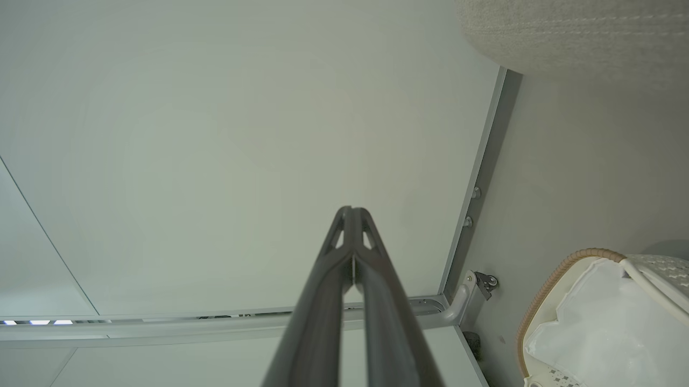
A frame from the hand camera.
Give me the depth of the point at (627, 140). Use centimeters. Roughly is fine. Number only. 40
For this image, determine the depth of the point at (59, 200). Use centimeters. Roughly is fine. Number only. 62
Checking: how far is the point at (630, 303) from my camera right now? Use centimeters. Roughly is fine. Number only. 35
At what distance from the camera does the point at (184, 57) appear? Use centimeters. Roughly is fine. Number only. 52
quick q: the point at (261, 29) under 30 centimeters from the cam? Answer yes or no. No
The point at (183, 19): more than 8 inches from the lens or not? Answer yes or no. Yes
